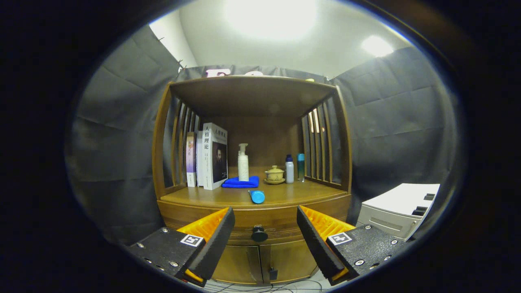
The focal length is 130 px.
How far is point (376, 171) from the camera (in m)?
0.80
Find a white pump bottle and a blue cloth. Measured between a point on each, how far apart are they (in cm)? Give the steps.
White pump bottle: at (243, 158), depth: about 53.6 cm
Blue cloth: at (232, 183), depth: about 47.2 cm
Offset in the image plane: about 11.1 cm
Depth offset = 53.6 - 47.2 = 6.4 cm
Distance = sqrt(offset in the image plane^2 + depth offset^2) = sqrt(11.1^2 + 6.4^2) = 12.8 cm
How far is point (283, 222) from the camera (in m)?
0.28
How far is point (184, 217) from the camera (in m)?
0.25
